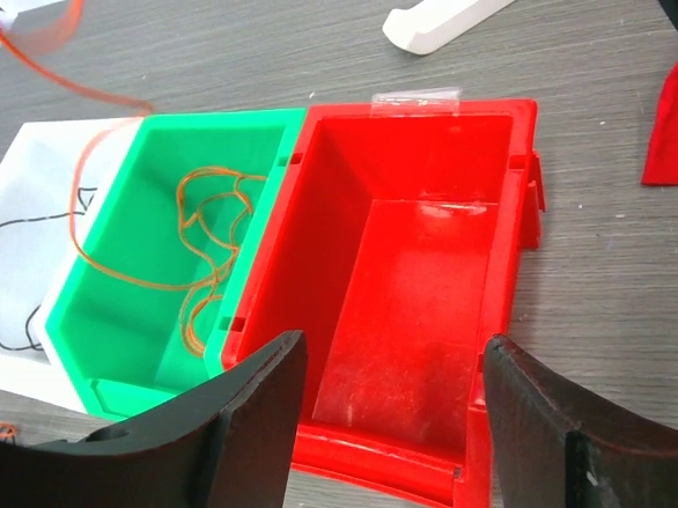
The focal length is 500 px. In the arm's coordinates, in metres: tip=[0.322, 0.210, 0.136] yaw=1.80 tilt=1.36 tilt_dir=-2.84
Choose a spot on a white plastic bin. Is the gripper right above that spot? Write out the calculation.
White plastic bin: at (9, 255)
Going straight down, the gripper lands at: (475, 422)
Gap right in the image: about -0.289 m
Gap up in the image: about 0.115 m
Image right, in the arm's axes = (cos(yaw), sin(yaw)) = (cos(1.80), sin(1.80)) = (-0.227, 0.974)
Image up, in the arm's axes = (-sin(yaw), cos(yaw)) = (-0.974, -0.227)
Move = gap right * image right + gap up * image up = -0.289 * (-0.227, 0.974) + 0.115 * (-0.974, -0.227) = (-0.046, -0.308) m
Target = tip + move = (0.322, 0.210) + (-0.046, -0.308) = (0.276, -0.098) m
Distance to move = sqrt((-0.046)^2 + (-0.308)^2) = 0.311 m
Lined up (within 0.02 m)? 0.311 >= 0.02, so no
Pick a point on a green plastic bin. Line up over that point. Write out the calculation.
Green plastic bin: at (112, 324)
Going straight down, the gripper lands at: (475, 422)
Gap right in the image: about -0.202 m
Gap up in the image: about 0.060 m
Image right, in the arm's axes = (cos(yaw), sin(yaw)) = (cos(1.80), sin(1.80)) = (-0.227, 0.974)
Image up, in the arm's axes = (-sin(yaw), cos(yaw)) = (-0.974, -0.227)
Move = gap right * image right + gap up * image up = -0.202 * (-0.227, 0.974) + 0.060 * (-0.974, -0.227) = (-0.013, -0.210) m
Target = tip + move = (0.322, 0.210) + (-0.013, -0.210) = (0.309, 0.000) m
Distance to move = sqrt((-0.013)^2 + (-0.210)^2) = 0.210 m
Lined up to begin with (within 0.02 m)? 0.210 >= 0.02, so no
